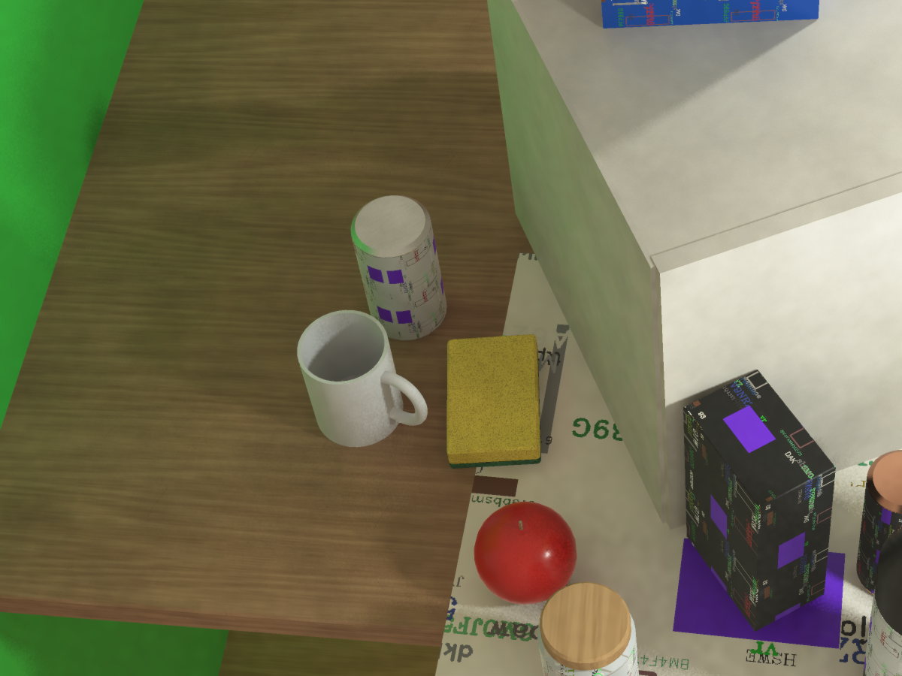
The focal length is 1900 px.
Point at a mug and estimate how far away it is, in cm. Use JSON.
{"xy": [364, 396], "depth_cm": 151.6}
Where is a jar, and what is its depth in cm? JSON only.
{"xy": [587, 633], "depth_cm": 132.6}
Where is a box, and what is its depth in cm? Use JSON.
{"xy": [757, 499], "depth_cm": 128.8}
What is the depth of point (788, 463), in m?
1.30
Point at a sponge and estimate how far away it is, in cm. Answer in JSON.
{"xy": [493, 402], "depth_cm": 155.0}
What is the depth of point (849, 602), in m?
1.44
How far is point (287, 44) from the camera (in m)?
1.86
